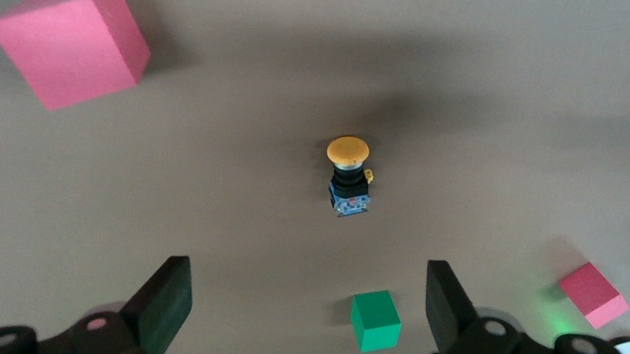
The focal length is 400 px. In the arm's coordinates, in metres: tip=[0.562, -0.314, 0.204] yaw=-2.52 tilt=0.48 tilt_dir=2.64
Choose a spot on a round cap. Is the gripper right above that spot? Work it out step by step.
Round cap: at (348, 151)
Going straight down, the gripper lands at: (267, 85)
Offset right in the picture ≈ 0.065 m
Offset up in the picture ≈ -0.064 m
Picture right, in the arm's axes = (cos(yaw), sin(yaw)) = (cos(-2.52), sin(-2.52)) = (-0.813, -0.582)
Picture up, in the arm's axes = (-sin(yaw), cos(yaw)) = (0.582, -0.813)
Move = offset right · picture right + offset up · picture up = 0.065 · (-0.813, -0.582) + (-0.064) · (0.582, -0.813) = (-0.090, 0.014) m
Goal = tip + move = (0.562, -0.314) + (-0.090, 0.014) = (0.472, -0.300) m
Length of the move = √((-0.090)² + 0.014²) = 0.091 m
Lined up (within 0.02 m)? 0.091 ≥ 0.02, so no
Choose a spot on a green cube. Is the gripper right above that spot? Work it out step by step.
Green cube: at (376, 321)
Going straight down, the gripper lands at: (267, 85)
Offset right in the picture ≈ 0.101 m
Offset up in the picture ≈ -0.316 m
Picture right, in the arm's axes = (cos(yaw), sin(yaw)) = (cos(-2.52), sin(-2.52)) = (-0.813, -0.582)
Picture up, in the arm's axes = (-sin(yaw), cos(yaw)) = (0.582, -0.813)
Move = offset right · picture right + offset up · picture up = 0.101 · (-0.813, -0.582) + (-0.316) · (0.582, -0.813) = (-0.266, 0.198) m
Goal = tip + move = (0.562, -0.314) + (-0.266, 0.198) = (0.296, -0.116) m
Length of the move = √((-0.266)² + 0.198²) = 0.332 m
Lined up (within 0.02 m)? 0.332 ≥ 0.02, so no
